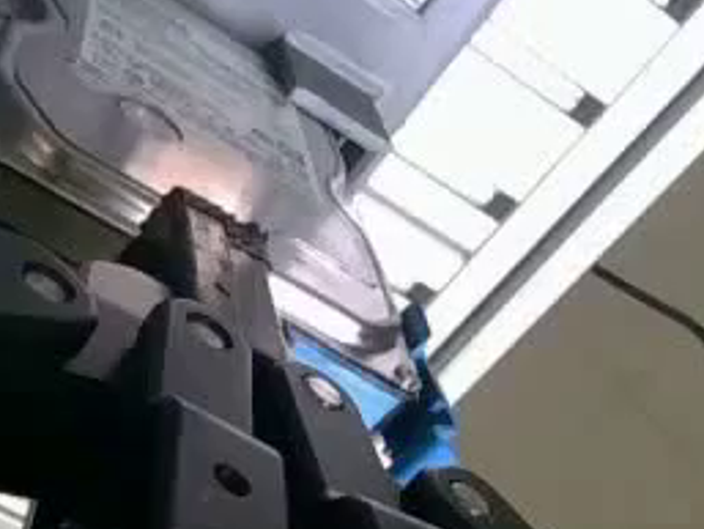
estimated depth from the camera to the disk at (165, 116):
21.0cm.
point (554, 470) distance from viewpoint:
151.4cm.
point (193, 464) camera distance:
8.8cm.
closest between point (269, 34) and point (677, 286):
Point (269, 34).
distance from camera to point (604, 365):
143.5cm.
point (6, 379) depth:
9.6cm.
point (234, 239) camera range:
15.4cm.
